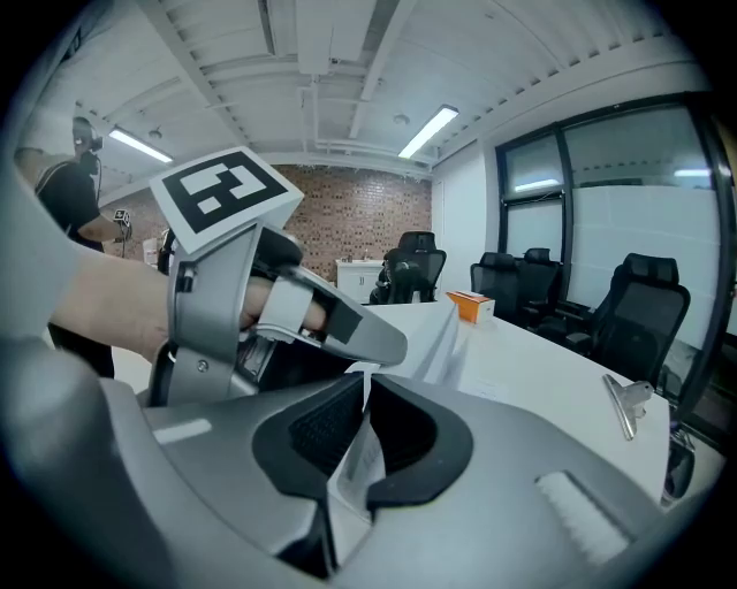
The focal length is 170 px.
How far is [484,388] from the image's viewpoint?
22.6 cm

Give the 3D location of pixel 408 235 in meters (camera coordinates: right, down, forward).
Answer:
(0.310, -0.422, 1.348)

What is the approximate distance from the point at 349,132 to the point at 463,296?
3001mm

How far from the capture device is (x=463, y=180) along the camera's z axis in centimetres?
218.0

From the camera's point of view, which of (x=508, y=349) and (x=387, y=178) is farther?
(x=387, y=178)

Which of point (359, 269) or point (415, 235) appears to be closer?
point (415, 235)

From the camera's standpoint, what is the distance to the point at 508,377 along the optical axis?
24.1cm

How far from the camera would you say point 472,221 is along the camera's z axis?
7.016 feet

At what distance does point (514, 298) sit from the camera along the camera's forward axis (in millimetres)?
1257

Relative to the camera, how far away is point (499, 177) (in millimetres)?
1822

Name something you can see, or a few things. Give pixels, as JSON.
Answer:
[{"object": "thin printed page", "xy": [355, 460]}]

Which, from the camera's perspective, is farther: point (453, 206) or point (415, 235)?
point (453, 206)

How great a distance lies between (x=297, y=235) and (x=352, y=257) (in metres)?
0.991

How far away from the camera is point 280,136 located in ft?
6.743

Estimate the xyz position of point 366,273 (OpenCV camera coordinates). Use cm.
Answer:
(-4.6, -21.7, 261.8)

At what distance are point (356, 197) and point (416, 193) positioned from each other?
114.9 cm

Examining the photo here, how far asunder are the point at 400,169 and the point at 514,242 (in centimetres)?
219.5

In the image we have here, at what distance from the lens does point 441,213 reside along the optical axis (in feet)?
9.176
